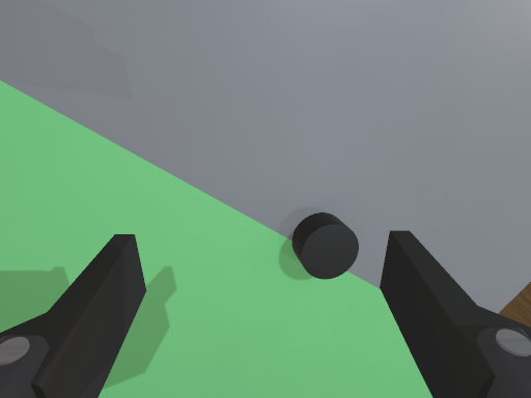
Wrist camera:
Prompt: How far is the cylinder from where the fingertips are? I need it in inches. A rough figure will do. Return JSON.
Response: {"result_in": 6}

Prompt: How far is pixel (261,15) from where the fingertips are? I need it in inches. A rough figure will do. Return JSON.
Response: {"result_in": 6}

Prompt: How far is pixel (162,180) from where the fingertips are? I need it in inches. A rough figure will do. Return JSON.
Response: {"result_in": 5}

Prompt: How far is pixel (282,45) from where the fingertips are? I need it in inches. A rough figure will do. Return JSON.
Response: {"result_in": 6}

